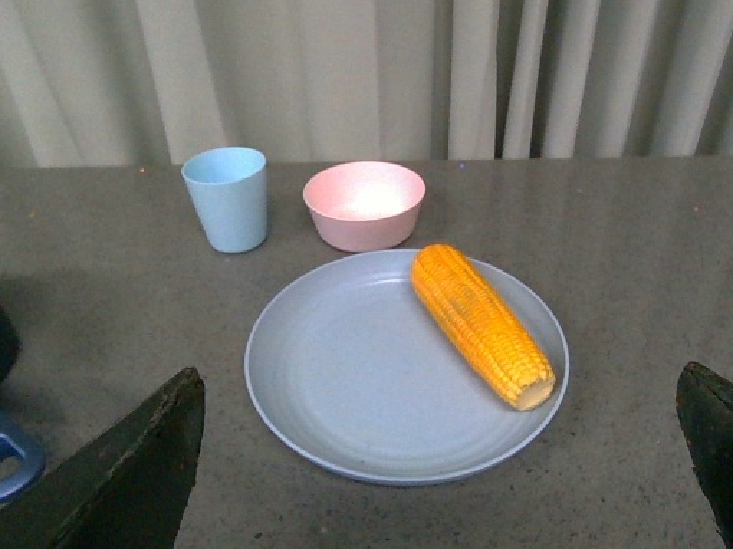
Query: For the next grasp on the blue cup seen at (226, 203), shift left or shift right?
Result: left
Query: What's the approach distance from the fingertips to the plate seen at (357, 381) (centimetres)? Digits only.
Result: 23.1
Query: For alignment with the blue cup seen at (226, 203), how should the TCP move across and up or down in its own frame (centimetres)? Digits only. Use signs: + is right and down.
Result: (-15.8, +15.0)
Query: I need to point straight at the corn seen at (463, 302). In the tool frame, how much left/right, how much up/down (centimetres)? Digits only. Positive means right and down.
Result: (+4.3, +16.8)
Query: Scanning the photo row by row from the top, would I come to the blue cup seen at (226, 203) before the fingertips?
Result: yes
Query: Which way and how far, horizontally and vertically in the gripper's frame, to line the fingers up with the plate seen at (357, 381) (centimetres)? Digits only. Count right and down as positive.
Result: (-3.3, +21.4)
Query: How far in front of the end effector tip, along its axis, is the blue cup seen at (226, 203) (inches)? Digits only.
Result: 15.5
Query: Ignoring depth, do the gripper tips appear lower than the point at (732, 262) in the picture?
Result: yes
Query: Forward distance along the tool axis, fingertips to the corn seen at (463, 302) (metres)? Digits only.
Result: 0.263
